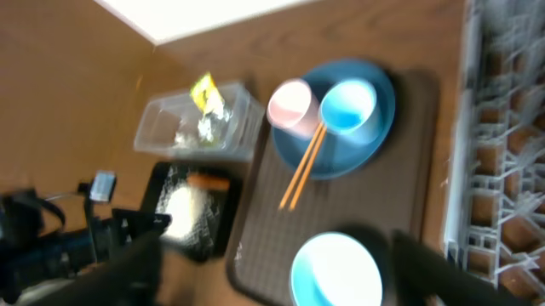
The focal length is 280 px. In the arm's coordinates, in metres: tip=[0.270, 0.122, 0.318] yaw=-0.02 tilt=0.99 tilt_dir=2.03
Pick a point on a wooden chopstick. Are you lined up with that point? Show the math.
Wooden chopstick: pixel (311, 152)
Going straight down, the gripper lands at: (420, 265)
Offset right in the picture ~ -0.119 m
Offset up in the picture ~ 0.166 m
Picture right, in the arm's axes = (cos(yaw), sin(yaw)) = (cos(-0.02), sin(-0.02)) = (1.000, -0.020)
Picture up, in the arm's axes = (-sin(yaw), cos(yaw)) = (0.020, 1.000)
Move = offset right * picture right + offset up * picture up = -0.119 * (1.000, -0.020) + 0.166 * (0.020, 1.000) = (-0.116, 0.168) m
Goal = tip + move = (0.270, 0.122) + (-0.116, 0.168) = (0.154, 0.290) m
Distance to move = sqrt((-0.116)**2 + 0.168**2) = 0.204 m
Lined up (within 0.02 m)? 0.204 >= 0.02, so no
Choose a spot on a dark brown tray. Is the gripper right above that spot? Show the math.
Dark brown tray: pixel (373, 198)
Going straight down, the gripper lands at: (420, 265)
Offset right in the picture ~ -0.045 m
Offset up in the picture ~ 0.091 m
Picture right, in the arm's axes = (cos(yaw), sin(yaw)) = (cos(-0.02), sin(-0.02)) = (1.000, -0.020)
Picture up, in the arm's axes = (-sin(yaw), cos(yaw)) = (0.020, 1.000)
Move = offset right * picture right + offset up * picture up = -0.045 * (1.000, -0.020) + 0.091 * (0.020, 1.000) = (-0.043, 0.092) m
Goal = tip + move = (0.270, 0.122) + (-0.043, 0.092) = (0.227, 0.214) m
Distance to move = sqrt((-0.043)**2 + 0.092**2) = 0.102 m
Lined up (within 0.02 m)? 0.102 >= 0.02, so no
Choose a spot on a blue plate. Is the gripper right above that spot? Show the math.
Blue plate: pixel (341, 156)
Going straight down, the gripper lands at: (420, 265)
Offset right in the picture ~ -0.084 m
Offset up in the picture ~ 0.164 m
Picture right, in the arm's axes = (cos(yaw), sin(yaw)) = (cos(-0.02), sin(-0.02)) = (1.000, -0.020)
Picture up, in the arm's axes = (-sin(yaw), cos(yaw)) = (0.020, 1.000)
Move = offset right * picture right + offset up * picture up = -0.084 * (1.000, -0.020) + 0.164 * (0.020, 1.000) = (-0.081, 0.166) m
Goal = tip + move = (0.270, 0.122) + (-0.081, 0.166) = (0.189, 0.288) m
Distance to move = sqrt((-0.081)**2 + 0.166**2) = 0.185 m
Lined up (within 0.02 m)? 0.185 >= 0.02, so no
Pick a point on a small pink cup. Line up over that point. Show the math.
Small pink cup: pixel (292, 109)
Going straight down, the gripper lands at: (420, 265)
Offset right in the picture ~ -0.138 m
Offset up in the picture ~ 0.240 m
Picture right, in the arm's axes = (cos(yaw), sin(yaw)) = (cos(-0.02), sin(-0.02)) = (1.000, -0.020)
Picture up, in the arm's axes = (-sin(yaw), cos(yaw)) = (0.020, 1.000)
Move = offset right * picture right + offset up * picture up = -0.138 * (1.000, -0.020) + 0.240 * (0.020, 1.000) = (-0.133, 0.243) m
Goal = tip + move = (0.270, 0.122) + (-0.133, 0.243) = (0.137, 0.365) m
Distance to move = sqrt((-0.133)**2 + 0.243**2) = 0.277 m
Lined up already (within 0.02 m)? 0.277 >= 0.02, so no
